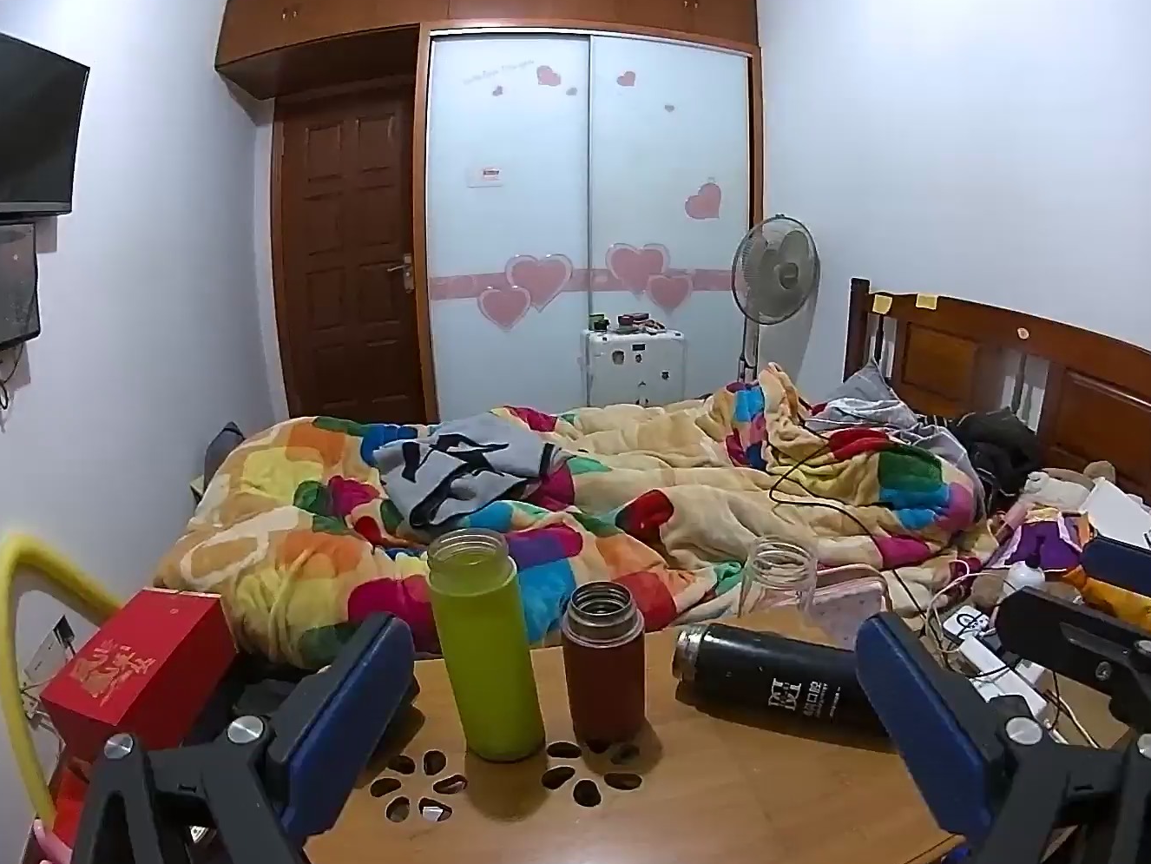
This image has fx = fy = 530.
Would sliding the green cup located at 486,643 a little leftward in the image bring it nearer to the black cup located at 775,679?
No.
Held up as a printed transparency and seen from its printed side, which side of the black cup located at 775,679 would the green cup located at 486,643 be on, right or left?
Left.
